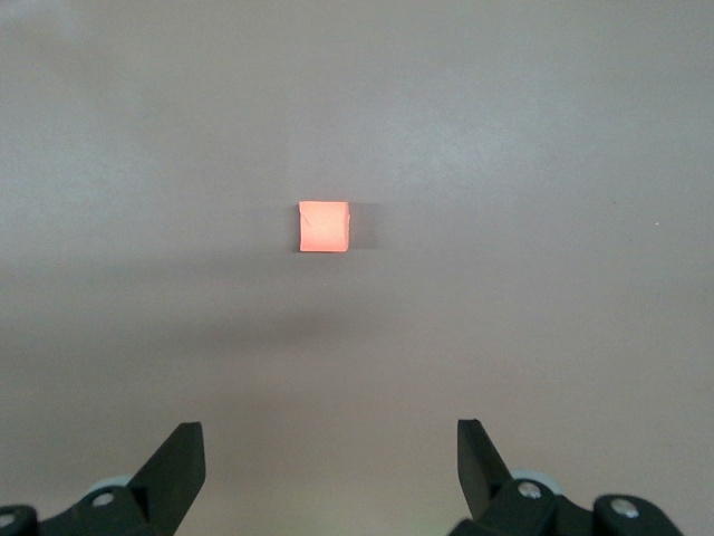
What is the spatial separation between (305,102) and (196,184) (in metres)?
0.189

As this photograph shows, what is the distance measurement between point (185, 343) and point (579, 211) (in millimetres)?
595

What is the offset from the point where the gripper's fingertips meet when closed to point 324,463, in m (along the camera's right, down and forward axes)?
(-0.045, 0.244, 0.508)

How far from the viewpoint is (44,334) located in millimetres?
653

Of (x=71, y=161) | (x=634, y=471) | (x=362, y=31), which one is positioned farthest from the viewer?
(x=634, y=471)

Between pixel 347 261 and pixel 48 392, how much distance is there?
20.28 inches

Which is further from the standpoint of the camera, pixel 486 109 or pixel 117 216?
pixel 117 216

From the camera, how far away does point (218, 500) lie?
0.692 metres

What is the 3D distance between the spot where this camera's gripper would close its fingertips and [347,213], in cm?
41.9

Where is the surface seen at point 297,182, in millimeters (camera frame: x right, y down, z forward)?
(-86, -120, 596)

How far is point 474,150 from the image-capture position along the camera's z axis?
0.577m

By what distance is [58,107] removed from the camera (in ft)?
1.937

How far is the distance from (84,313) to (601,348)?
766 millimetres

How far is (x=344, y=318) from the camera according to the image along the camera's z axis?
2.062 ft

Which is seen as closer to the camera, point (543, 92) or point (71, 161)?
point (543, 92)

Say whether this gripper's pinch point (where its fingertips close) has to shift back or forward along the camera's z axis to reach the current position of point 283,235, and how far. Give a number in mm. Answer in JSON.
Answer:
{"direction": "forward", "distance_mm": 447}

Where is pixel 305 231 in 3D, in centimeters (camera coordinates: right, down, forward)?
(-7.1, -4.9, 56.0)

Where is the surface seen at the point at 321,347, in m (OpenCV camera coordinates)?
(-0.056, 0.115, 0.638)

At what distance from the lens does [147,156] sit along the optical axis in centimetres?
59.8

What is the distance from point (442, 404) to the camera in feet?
2.119

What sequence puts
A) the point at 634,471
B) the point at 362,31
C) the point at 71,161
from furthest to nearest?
the point at 634,471 → the point at 71,161 → the point at 362,31

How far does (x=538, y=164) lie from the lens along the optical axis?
0.577 metres

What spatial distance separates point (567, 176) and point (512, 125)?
10.2 cm

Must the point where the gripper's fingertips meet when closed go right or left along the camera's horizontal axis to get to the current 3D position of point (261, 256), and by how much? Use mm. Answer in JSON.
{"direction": "left", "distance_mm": 129}

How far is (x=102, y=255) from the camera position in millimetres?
627

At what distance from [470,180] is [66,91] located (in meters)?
0.566

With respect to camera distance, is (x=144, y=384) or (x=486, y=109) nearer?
(x=486, y=109)
